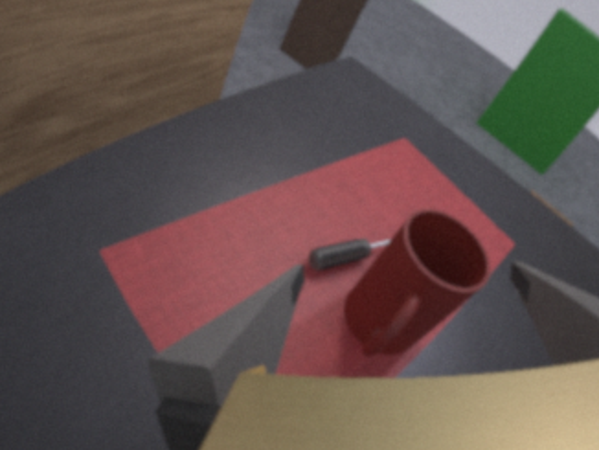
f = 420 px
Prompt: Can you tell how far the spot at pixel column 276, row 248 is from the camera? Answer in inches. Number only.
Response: 15.0

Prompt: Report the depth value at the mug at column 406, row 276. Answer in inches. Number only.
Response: 11.1

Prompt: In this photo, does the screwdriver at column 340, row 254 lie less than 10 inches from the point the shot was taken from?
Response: no

